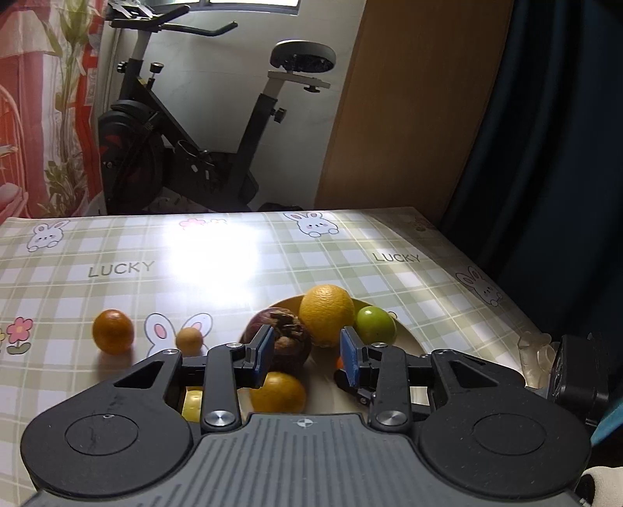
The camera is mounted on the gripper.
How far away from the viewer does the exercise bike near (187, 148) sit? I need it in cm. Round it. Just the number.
79

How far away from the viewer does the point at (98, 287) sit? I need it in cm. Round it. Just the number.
28

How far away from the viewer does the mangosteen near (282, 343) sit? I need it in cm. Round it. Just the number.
22

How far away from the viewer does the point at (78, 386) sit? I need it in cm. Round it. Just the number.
19

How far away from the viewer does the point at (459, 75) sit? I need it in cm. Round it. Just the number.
46

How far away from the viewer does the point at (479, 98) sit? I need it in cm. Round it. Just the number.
47

